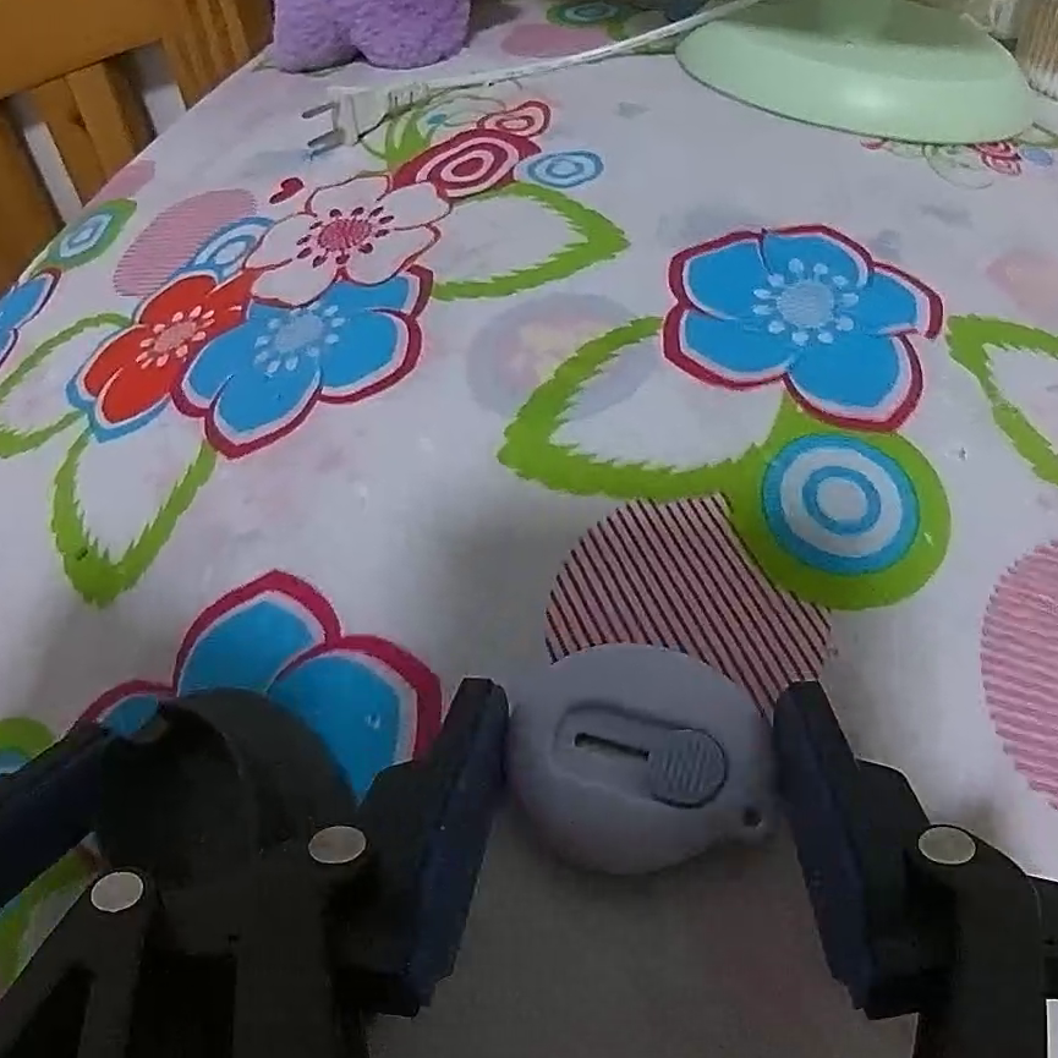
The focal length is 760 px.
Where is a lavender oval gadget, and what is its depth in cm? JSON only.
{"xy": [642, 758], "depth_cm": 11.2}
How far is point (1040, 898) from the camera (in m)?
0.070
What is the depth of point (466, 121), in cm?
26.8
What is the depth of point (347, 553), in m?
0.151
